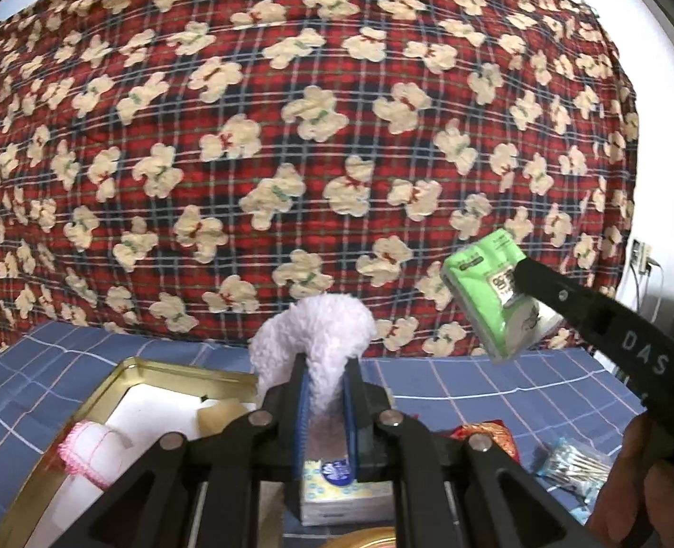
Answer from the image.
(1) Tell me the distance from the viewpoint to the red bear-print blanket near [310, 154]. In inches, please.
Solution: 12.8
(2) Range to the yellow-patterned tissue box near [334, 486], in inches?
Solution: 6.3
(3) Estimate the real-world distance between the yellow-patterned tissue box near [334, 486] and the fluffy pale-pink cloth near [318, 331]. In inches, please.
Solution: 5.2
(4) Of point [355, 395] and the fluffy pale-pink cloth near [318, 331], which has the smaller depth?
Solution: point [355, 395]
